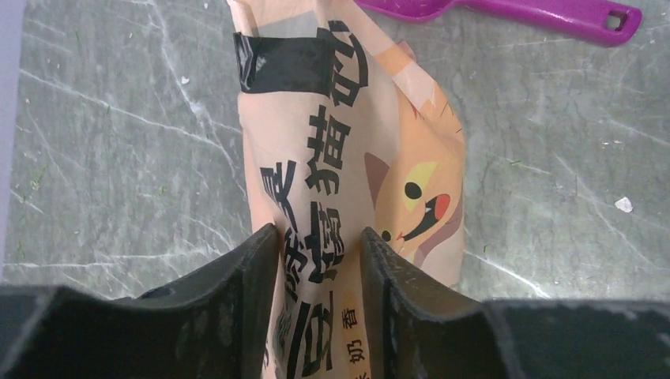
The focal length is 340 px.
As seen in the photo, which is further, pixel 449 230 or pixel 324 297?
pixel 449 230

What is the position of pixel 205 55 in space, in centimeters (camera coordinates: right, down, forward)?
(-12.8, -13.5, 33.7)

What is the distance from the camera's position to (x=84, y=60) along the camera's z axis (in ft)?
1.271

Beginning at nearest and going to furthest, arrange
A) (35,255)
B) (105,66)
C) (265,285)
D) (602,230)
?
(265,285) → (602,230) → (105,66) → (35,255)

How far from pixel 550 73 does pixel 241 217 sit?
278 millimetres

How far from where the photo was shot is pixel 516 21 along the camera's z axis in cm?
25.2

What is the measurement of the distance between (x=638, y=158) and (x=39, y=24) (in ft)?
2.035

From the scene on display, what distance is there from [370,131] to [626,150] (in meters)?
0.208

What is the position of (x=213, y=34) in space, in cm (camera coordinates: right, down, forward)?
(-11.9, -15.5, 33.4)

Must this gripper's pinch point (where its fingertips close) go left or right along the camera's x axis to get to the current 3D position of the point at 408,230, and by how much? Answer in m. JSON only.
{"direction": "right", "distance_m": 0.042}

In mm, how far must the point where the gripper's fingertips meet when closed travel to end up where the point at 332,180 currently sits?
35

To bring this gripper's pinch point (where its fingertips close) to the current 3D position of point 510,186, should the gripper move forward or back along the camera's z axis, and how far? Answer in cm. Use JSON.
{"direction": "forward", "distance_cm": 10.3}

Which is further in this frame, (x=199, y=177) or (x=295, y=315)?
(x=199, y=177)

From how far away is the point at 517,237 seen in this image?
251mm

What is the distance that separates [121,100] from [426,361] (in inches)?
16.58

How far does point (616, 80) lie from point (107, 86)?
47.1 cm

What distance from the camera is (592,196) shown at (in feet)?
0.775

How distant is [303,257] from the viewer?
0.382 ft

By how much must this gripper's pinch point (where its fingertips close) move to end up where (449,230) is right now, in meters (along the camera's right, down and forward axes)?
(0.071, 0.005, 0.043)

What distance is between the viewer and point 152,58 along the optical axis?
35.7cm

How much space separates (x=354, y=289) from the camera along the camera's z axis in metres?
0.136

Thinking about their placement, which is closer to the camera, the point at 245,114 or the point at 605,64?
the point at 245,114

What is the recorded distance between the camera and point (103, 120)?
14.83 inches

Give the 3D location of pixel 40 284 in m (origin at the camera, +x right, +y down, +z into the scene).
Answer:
(-0.351, 0.111, 0.403)

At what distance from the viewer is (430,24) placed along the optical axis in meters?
0.271

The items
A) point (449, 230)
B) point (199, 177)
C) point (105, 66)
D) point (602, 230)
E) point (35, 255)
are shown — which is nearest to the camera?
point (449, 230)

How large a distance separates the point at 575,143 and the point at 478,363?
0.863 ft
